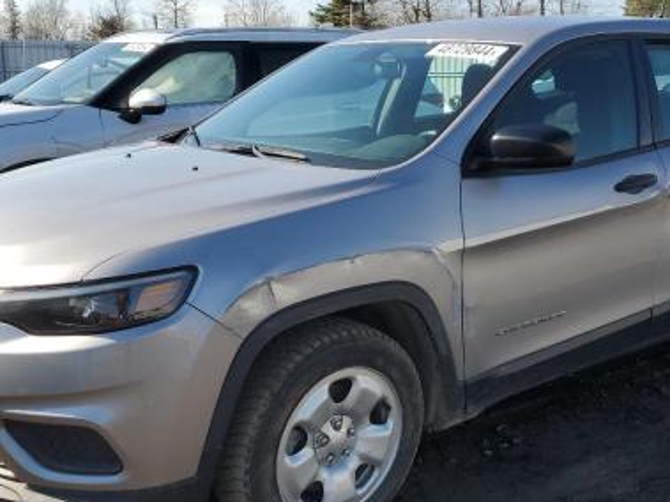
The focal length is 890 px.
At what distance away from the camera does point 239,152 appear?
12.2ft

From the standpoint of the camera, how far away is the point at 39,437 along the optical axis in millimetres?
2633

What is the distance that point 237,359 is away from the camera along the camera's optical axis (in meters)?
2.67

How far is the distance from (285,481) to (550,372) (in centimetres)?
131

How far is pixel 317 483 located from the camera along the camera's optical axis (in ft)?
9.82

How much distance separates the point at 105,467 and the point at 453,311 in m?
1.32

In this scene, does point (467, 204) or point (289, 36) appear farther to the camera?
point (289, 36)

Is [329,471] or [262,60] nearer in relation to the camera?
[329,471]

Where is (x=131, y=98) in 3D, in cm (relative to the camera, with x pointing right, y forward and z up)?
(-144, 645, 108)

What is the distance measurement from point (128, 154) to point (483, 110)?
1.55m

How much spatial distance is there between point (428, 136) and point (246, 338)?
1.16 meters

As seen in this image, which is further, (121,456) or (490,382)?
(490,382)

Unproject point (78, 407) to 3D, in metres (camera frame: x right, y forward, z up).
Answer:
(-0.73, 2.54, -0.45)

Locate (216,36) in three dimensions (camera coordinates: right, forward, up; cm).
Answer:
(-96, 740, 175)

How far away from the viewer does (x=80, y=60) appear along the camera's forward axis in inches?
303

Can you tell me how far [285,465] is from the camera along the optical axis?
2.87m

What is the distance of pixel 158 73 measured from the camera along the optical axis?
23.2ft

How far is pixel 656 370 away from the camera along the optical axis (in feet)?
15.6

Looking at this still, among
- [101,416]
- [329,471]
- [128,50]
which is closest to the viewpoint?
[101,416]

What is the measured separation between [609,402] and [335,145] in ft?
6.41

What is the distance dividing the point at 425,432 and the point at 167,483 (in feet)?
4.72

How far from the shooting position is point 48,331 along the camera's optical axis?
257 cm

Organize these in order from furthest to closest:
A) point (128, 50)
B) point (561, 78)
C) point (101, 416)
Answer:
point (128, 50)
point (561, 78)
point (101, 416)
